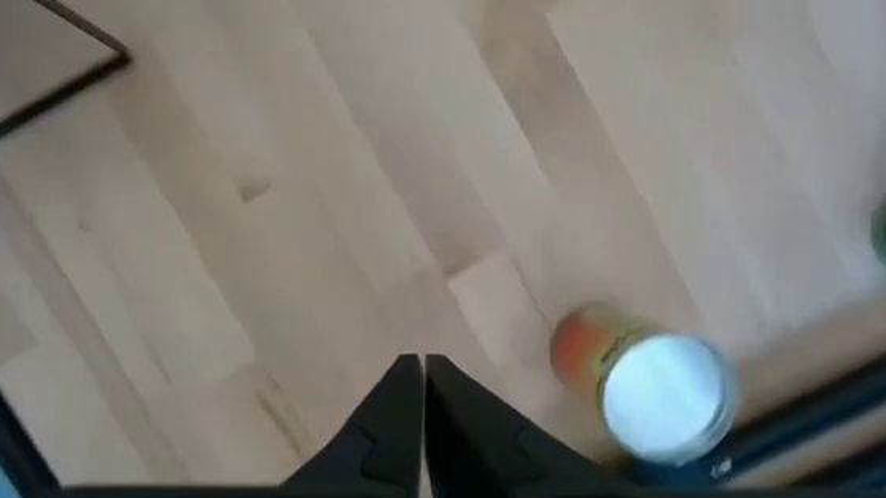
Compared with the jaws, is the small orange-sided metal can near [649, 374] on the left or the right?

right

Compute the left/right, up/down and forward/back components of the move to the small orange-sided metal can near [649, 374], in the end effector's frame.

right by 0.134 m; down by 0.085 m; forward by 0.143 m

